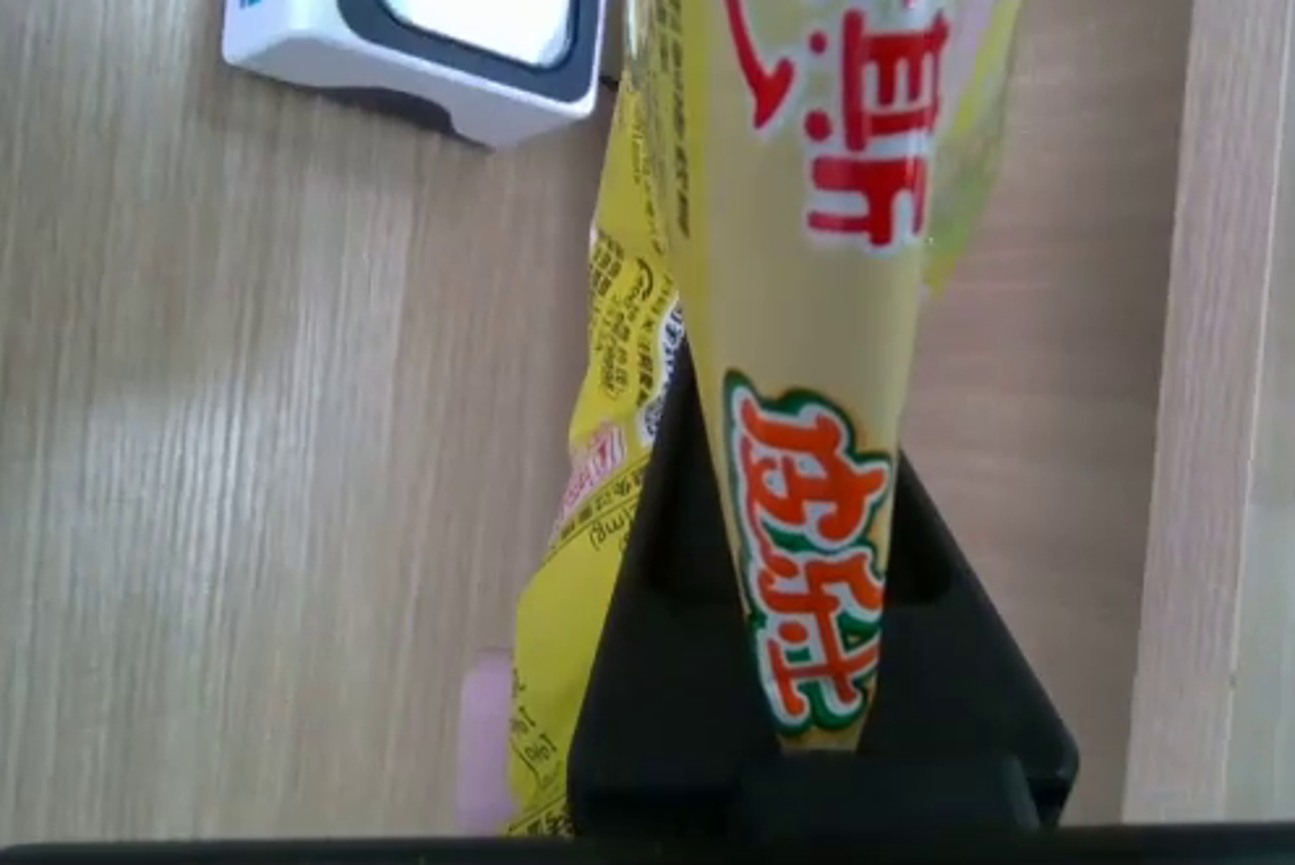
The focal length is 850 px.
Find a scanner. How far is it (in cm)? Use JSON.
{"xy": [429, 19], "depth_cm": 26.9}
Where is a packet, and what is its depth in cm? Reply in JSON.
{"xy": [792, 265], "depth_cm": 5.0}
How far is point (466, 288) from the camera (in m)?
0.349
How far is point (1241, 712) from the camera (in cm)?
24.3
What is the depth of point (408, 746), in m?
0.343
